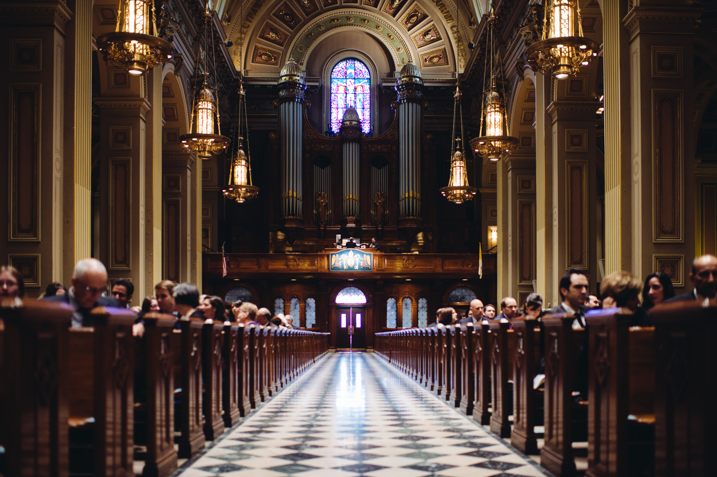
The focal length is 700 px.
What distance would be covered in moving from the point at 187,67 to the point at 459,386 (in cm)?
1270

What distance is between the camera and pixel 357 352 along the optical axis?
25.0m

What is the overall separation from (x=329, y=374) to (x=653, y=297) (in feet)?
30.3

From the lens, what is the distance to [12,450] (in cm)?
276

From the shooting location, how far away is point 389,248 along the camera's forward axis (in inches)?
983

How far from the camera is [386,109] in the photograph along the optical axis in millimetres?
26969

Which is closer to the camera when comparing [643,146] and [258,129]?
[643,146]

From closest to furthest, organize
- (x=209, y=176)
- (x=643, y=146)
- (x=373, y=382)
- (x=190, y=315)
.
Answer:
(x=190, y=315)
(x=643, y=146)
(x=373, y=382)
(x=209, y=176)

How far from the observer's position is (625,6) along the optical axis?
31.4 feet

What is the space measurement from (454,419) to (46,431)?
4.96 m

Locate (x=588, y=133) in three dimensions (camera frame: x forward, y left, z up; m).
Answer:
(13.34, -4.37, 1.99)

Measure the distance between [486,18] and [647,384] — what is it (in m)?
16.3

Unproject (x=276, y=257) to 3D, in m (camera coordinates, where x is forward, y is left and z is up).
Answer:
(23.39, 2.74, -0.62)

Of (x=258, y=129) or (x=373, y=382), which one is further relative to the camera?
(x=258, y=129)

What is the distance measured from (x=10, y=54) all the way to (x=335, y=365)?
10.8m

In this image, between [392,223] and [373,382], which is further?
[392,223]

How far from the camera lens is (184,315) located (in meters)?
5.77

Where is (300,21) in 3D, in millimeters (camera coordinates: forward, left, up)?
(26953, 2221, 8327)

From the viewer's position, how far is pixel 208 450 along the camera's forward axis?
17.4 ft

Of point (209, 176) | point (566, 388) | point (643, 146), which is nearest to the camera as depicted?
point (566, 388)

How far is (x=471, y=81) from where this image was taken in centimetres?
2405

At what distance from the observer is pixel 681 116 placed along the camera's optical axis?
917 centimetres

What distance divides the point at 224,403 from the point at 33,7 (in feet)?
19.4
